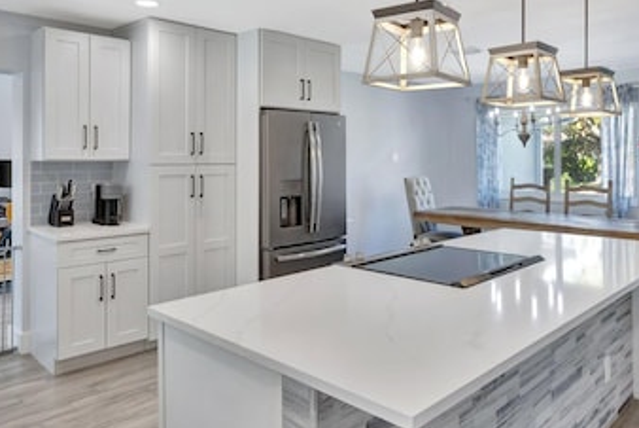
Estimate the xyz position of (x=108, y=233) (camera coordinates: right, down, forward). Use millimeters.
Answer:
(-1379, 119, 3624)

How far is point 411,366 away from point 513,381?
96 cm

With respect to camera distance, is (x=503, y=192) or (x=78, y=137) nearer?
(x=78, y=137)

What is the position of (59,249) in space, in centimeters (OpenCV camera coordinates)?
(-162, 21, 345)

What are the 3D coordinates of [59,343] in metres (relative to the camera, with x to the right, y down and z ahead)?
(-1.60, 0.78, 3.48)

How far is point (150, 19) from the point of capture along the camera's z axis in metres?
3.68

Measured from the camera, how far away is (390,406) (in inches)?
43.4

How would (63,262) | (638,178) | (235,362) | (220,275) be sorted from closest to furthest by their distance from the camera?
(235,362) < (63,262) < (220,275) < (638,178)

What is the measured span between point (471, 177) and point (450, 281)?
5.93m

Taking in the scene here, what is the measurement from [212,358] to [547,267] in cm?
148

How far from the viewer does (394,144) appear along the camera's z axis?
277 inches

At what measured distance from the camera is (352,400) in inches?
45.9

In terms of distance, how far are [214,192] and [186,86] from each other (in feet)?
2.68

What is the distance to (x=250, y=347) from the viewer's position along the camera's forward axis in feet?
4.64

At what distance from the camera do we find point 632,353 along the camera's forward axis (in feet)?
10.5

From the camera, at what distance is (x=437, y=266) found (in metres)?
2.39

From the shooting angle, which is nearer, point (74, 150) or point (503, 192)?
point (74, 150)

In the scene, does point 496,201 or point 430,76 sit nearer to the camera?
point 430,76

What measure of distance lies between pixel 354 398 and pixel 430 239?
478 centimetres

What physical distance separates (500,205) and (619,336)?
4.49 metres

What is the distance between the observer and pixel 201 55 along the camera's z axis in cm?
398

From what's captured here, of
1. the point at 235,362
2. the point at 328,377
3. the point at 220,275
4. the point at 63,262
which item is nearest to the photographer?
the point at 328,377

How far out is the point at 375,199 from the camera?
6.86 meters
